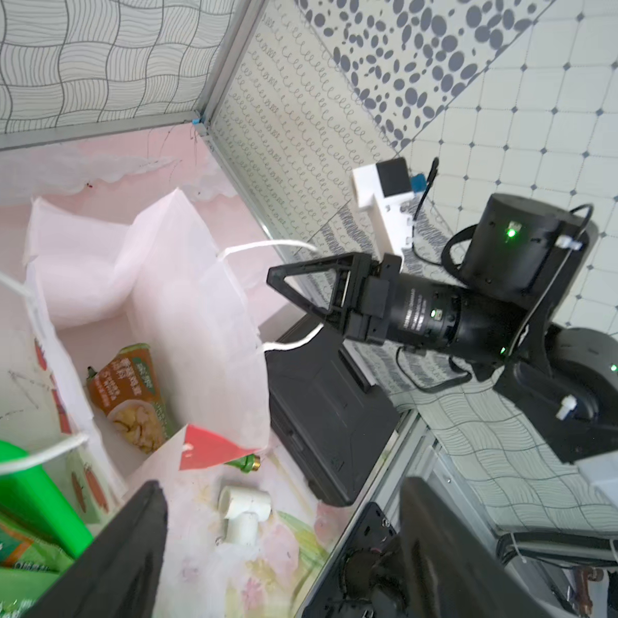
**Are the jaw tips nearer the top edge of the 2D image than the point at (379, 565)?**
Yes.

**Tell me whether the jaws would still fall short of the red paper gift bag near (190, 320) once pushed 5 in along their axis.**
Yes.

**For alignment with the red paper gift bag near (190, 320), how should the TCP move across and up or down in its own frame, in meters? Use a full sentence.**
In gripper coordinates, pointing the fingers straight at the red paper gift bag near (190, 320) calls for a shift of 0.088 m to the left and 0.077 m down.

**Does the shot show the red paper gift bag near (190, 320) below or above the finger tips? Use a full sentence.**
In the shot, the red paper gift bag near (190, 320) is above the finger tips.

